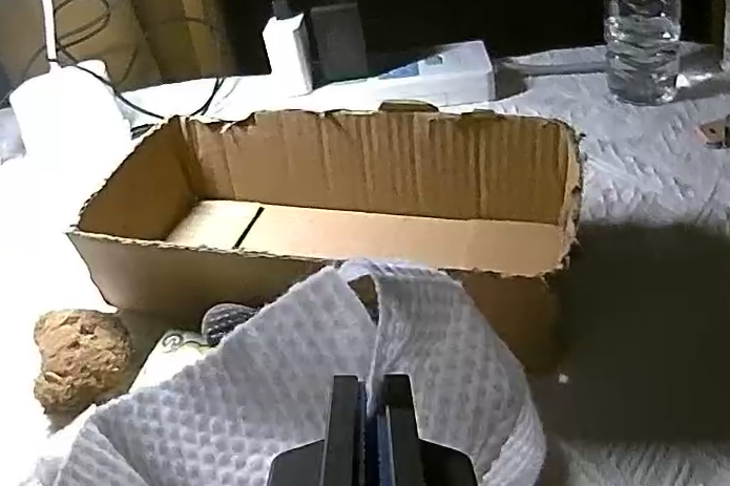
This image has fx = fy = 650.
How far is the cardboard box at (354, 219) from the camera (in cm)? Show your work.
Actual size ≈ 28.0 cm
Edges: (102, 186), (570, 248)
Size in the image = √((570 - 102)² + (248 - 186)²) = 472 px
Depth = focal length × actual size / size in the image = 650 × 28.0 / 472 = 38.6 cm
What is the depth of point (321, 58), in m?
0.508
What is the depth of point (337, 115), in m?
0.381
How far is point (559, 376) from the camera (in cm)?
28.6
